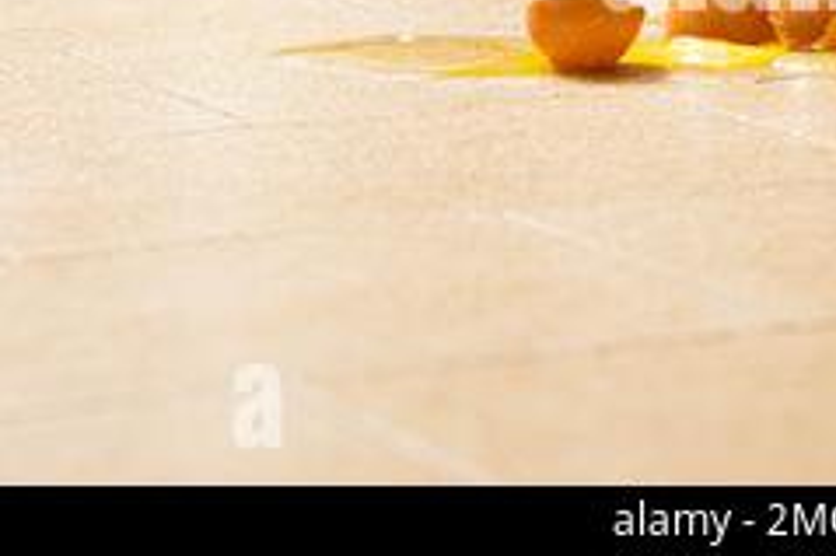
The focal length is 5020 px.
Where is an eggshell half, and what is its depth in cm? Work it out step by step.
Pixel: (582, 29)
Opposite edges: (526, 26), (638, 33)
Size in pixels = √((638 − 526)² + (33 − 26)²) = 112 px
True size ≈ 4.4 cm
Depth = focal length × true size / size in pixels = 5020 × 4.4 / 112 = 197.2 cm
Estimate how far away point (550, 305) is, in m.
1.64
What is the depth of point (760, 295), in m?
1.65
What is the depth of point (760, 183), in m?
1.78
